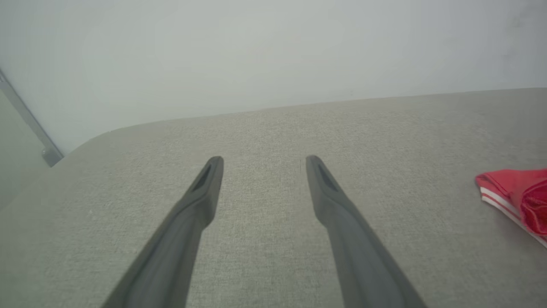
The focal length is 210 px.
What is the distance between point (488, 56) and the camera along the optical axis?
0.560 m

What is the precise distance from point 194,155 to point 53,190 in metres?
0.211

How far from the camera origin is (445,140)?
10.71 inches

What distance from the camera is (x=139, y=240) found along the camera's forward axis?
196mm

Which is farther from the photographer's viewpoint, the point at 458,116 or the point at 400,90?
the point at 400,90

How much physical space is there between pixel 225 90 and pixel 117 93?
31.9 cm

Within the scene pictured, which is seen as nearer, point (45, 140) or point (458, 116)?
point (458, 116)

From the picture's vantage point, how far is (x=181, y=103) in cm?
61.2

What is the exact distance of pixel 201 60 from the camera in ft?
1.801

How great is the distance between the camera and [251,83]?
584mm

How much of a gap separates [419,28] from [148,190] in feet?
2.267

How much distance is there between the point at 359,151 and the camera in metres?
0.271

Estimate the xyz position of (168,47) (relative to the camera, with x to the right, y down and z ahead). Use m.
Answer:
(-0.275, -0.256, 0.529)

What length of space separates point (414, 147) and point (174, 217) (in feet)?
0.958

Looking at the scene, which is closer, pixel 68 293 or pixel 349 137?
pixel 68 293

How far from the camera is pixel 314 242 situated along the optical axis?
0.591 feet

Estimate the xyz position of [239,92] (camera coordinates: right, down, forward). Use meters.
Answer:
(-0.100, -0.155, 0.598)
